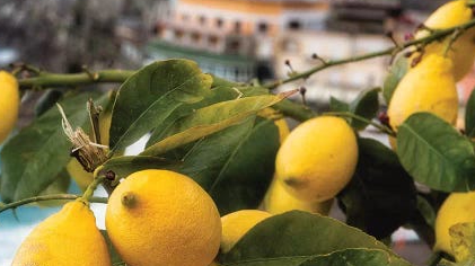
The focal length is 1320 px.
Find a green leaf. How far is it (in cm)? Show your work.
Location: (291, 244)
Edge pixels: (219, 257), (381, 244)
Size in the image = √((381 - 219)² + (257 - 244)²) = 163 px
True size ≈ 9.9 cm
Distance from the camera = focal length · true size / size in the image = 1320 · 9.9 / 163 = 80.2 cm
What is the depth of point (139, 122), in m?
0.793
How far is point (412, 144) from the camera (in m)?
0.984
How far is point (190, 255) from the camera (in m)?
0.744
